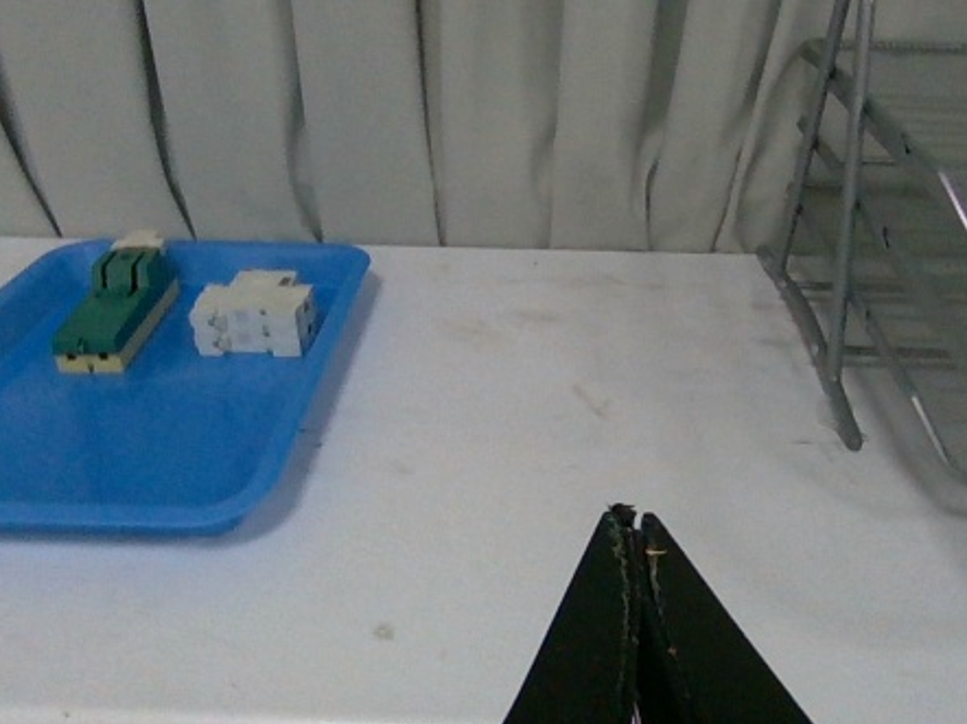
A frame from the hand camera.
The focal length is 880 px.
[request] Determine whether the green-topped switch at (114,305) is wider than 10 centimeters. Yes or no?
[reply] No.
